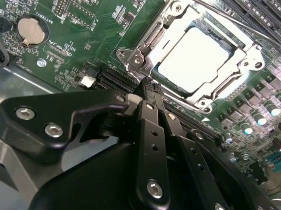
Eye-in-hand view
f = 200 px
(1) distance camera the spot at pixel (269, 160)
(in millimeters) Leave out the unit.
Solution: 222
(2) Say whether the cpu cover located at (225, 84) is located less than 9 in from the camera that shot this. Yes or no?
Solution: yes
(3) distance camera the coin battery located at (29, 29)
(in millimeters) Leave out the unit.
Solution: 143
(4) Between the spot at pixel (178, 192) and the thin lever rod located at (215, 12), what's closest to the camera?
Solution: spot at pixel (178, 192)
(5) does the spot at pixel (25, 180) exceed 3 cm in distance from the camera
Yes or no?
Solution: yes
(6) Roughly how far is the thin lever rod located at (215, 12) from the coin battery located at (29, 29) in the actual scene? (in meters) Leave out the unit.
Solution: 0.134
